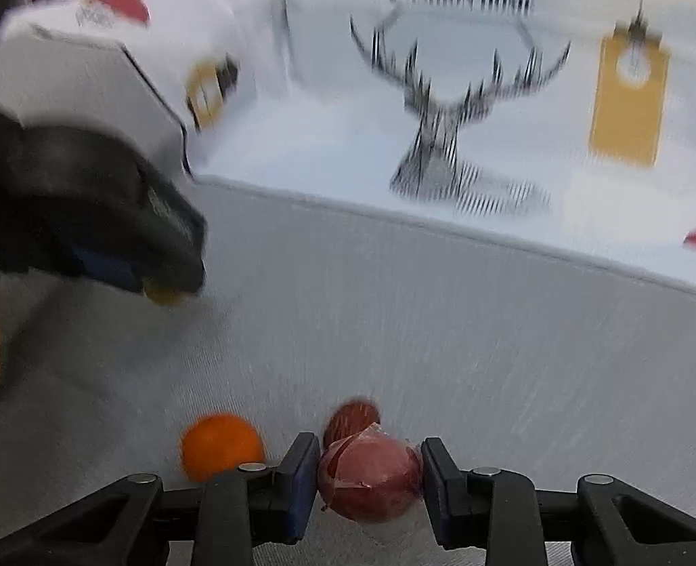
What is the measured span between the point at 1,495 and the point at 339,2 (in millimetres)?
464

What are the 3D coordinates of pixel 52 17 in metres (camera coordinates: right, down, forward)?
(-0.238, -0.219, 0.316)

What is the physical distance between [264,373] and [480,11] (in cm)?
35.0

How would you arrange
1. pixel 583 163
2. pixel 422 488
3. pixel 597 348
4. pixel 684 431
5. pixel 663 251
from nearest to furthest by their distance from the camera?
1. pixel 422 488
2. pixel 684 431
3. pixel 597 348
4. pixel 663 251
5. pixel 583 163

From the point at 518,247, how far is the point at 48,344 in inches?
12.64

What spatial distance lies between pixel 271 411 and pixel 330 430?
3.7cm

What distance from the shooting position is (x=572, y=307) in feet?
0.94

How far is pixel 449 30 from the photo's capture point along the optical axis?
405mm

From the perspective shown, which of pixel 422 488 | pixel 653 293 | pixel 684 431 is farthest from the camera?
pixel 653 293

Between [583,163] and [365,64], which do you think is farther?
[365,64]

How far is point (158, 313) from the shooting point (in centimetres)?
29.9

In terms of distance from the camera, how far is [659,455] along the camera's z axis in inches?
8.07

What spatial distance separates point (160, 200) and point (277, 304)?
0.556 ft

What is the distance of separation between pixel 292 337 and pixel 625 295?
0.21 m

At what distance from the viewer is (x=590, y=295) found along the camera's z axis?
0.29 m

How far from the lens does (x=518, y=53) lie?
392 millimetres

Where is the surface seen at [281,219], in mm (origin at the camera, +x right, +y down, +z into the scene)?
(-49, -46, 366)

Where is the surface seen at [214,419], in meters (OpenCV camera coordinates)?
(-0.060, 0.059, 0.214)

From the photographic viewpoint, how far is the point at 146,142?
1.106 feet

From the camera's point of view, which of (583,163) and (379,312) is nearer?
(379,312)

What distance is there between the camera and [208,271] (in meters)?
0.33

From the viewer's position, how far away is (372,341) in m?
0.28

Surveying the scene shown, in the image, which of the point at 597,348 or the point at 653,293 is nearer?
the point at 597,348
